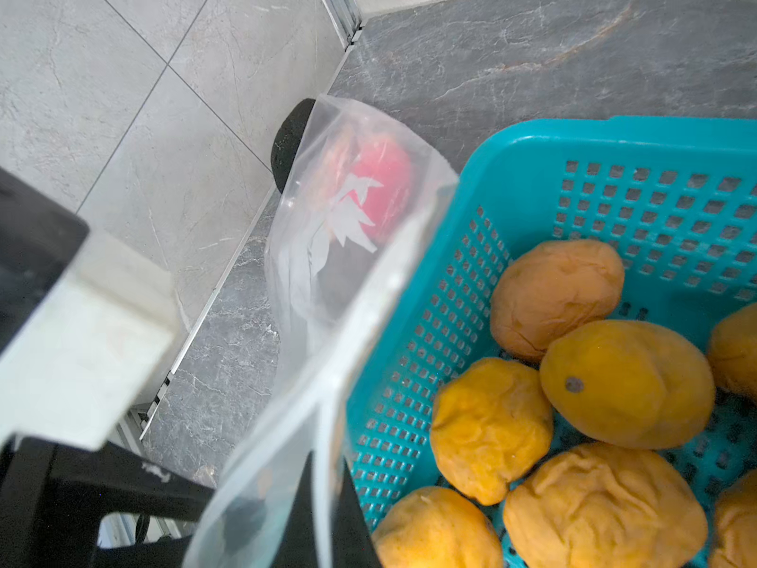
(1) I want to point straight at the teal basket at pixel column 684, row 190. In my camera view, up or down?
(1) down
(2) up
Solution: 2
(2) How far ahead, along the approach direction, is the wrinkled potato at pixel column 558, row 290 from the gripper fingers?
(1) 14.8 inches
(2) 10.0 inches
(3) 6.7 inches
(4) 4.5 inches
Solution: 4
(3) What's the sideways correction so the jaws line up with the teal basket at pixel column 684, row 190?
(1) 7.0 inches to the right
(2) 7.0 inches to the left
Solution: 1
